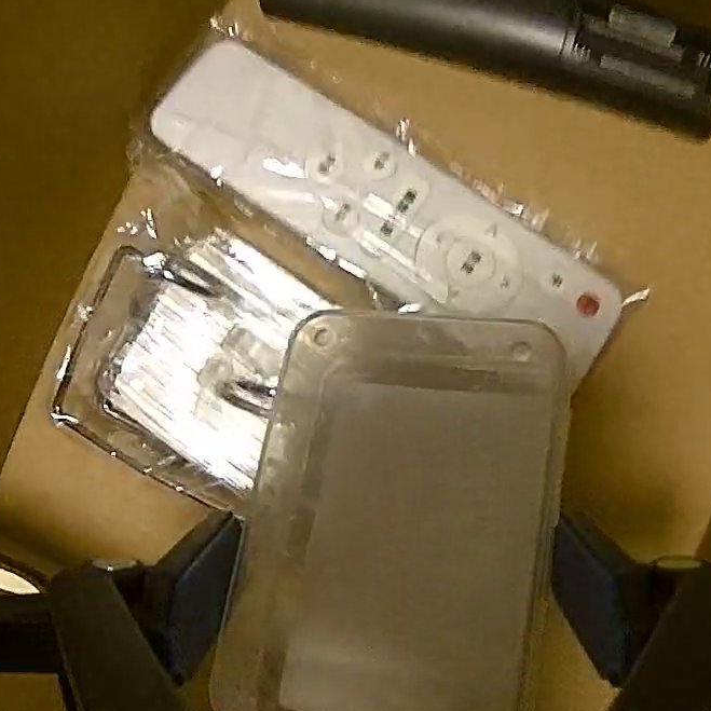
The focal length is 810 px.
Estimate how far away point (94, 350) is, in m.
0.23
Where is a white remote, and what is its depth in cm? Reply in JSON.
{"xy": [382, 210], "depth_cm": 22.5}
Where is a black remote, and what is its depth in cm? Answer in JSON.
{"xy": [574, 40], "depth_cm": 23.6}
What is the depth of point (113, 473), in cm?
23.3
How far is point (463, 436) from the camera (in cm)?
15.3
